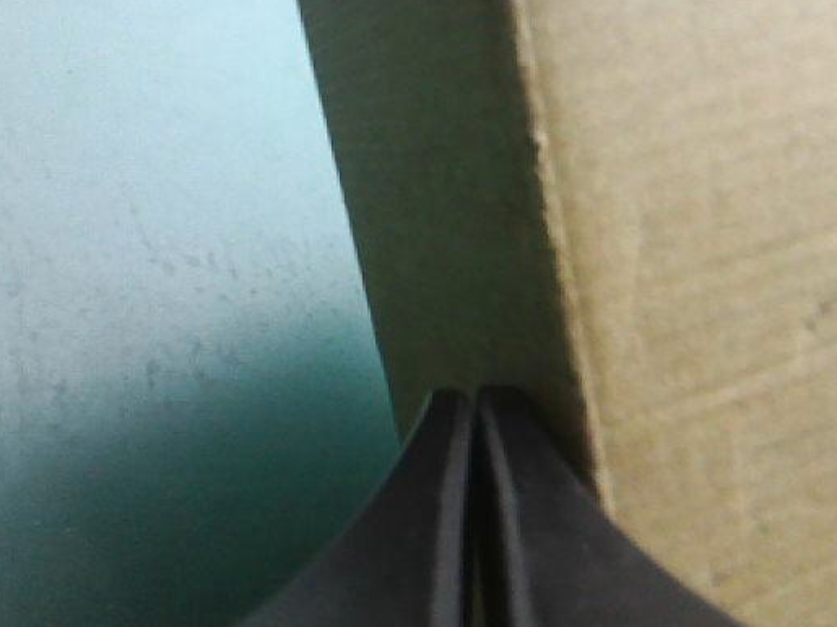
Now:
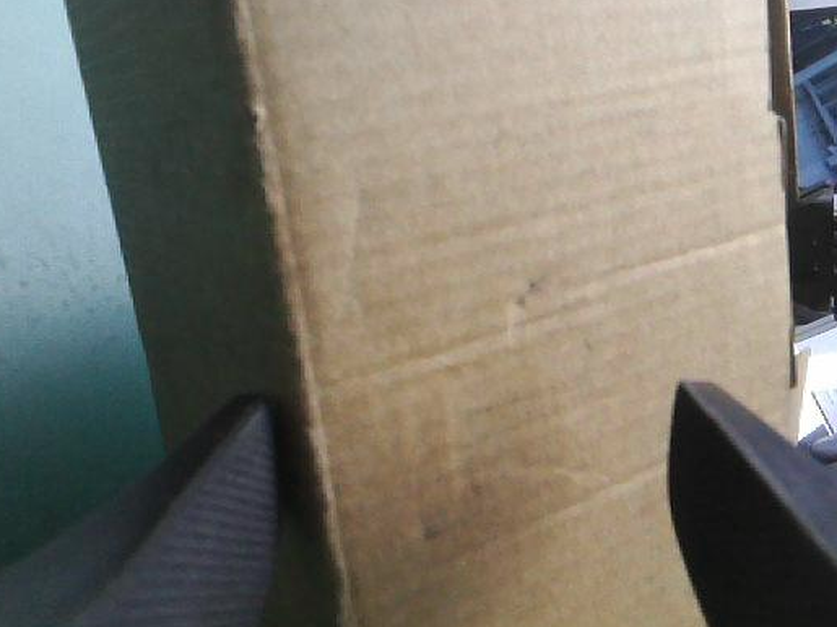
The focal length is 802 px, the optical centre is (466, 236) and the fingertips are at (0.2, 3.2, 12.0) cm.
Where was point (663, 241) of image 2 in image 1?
out of view
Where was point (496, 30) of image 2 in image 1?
[787, 22]
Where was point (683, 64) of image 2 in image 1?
out of view
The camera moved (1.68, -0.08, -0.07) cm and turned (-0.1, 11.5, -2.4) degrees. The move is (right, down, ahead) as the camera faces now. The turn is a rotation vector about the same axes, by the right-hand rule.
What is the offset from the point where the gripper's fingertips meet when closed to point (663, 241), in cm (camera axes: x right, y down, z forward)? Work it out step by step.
Match in image 1: out of view, so can't triangulate
Estimated depth ≈ 14.7 cm
Right of the camera = (x - centre x) × depth / focal length = (663 - 466) × 14.7 / 802 = 3.6 cm
Down from the camera = (y - centre y) × depth / focal length = (241 - 236) × 14.7 / 802 = 0.1 cm
From the fingertips = (right, down, depth) - fingertips = (3.6, 0.1, 14.7) - (0.2, 3.2, 12.0) = (3.4, -3.1, 2.7) cm
Would closing now pinch that exact spot? no
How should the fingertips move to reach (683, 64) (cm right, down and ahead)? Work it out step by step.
Match in image 1: out of view, so can't triangulate
Estimated depth ≈ 14.7 cm
Right of the camera = (x - centre x) × depth / focal length = (683 - 466) × 14.7 / 802 = 4.0 cm
Down from the camera = (y - centre y) × depth / focal length = (64 - 236) × 14.7 / 802 = -3.2 cm
From the fingertips = (right, down, depth) - fingertips = (4.0, -3.2, 14.7) - (0.2, 3.2, 12.0) = (3.8, -6.4, 2.7) cm
Would closing now pinch that exact spot? no
